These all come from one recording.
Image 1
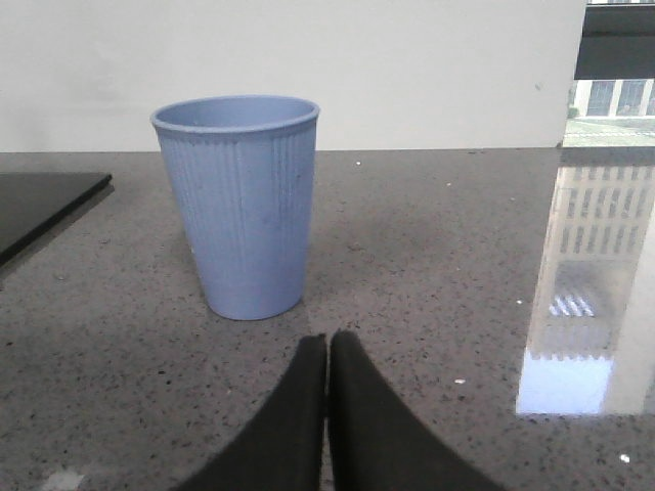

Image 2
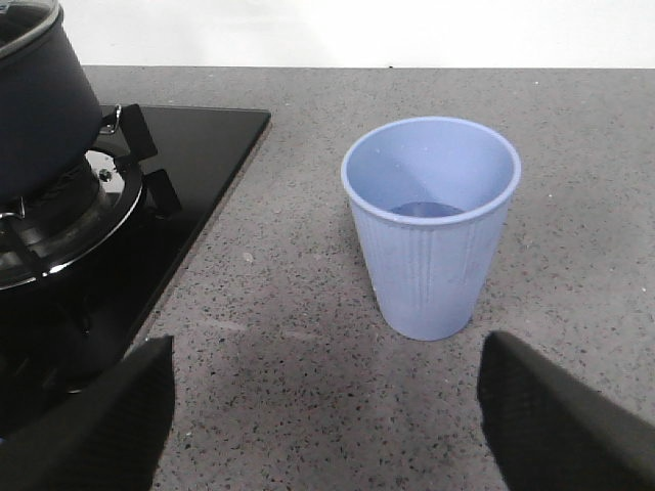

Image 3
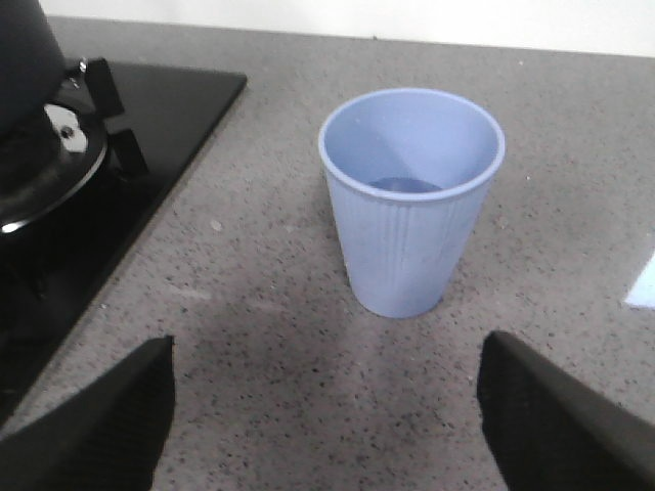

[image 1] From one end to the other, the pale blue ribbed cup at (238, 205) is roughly 126 millimeters.
